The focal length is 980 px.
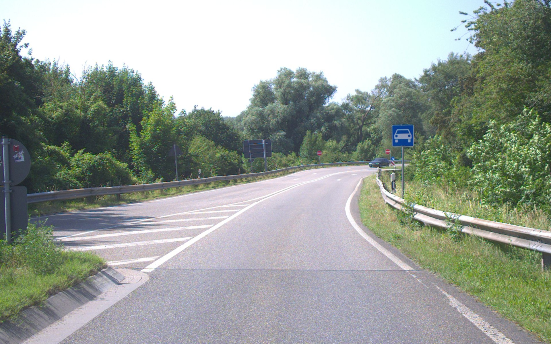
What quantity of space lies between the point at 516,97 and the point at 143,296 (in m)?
30.9

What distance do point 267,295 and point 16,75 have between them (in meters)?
29.9

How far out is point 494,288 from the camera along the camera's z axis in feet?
37.0

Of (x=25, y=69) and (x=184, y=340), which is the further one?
(x=25, y=69)

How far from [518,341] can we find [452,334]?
2.23ft

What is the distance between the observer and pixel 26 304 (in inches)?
349

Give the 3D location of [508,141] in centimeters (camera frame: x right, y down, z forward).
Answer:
(707, -80, 2954)

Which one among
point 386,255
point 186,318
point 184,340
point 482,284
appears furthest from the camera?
point 386,255

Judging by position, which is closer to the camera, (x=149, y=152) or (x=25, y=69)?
(x=25, y=69)

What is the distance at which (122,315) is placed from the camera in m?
9.49

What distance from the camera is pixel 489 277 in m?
12.0

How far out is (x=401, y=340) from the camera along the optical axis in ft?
27.4

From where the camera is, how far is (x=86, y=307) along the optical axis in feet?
33.1

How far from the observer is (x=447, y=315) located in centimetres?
968

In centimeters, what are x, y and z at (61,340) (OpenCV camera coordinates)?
(-177, 143, 820)

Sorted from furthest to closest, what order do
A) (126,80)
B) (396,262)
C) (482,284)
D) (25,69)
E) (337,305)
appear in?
(126,80) > (25,69) > (396,262) > (482,284) > (337,305)

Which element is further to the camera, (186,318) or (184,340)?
(186,318)

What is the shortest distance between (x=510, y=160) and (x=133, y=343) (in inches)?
732

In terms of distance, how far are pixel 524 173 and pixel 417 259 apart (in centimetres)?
1062

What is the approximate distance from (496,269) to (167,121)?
56.5 meters

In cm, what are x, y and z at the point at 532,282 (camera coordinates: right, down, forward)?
(301, 132, 1143)

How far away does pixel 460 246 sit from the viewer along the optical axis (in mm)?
16777

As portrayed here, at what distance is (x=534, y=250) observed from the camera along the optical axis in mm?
13937
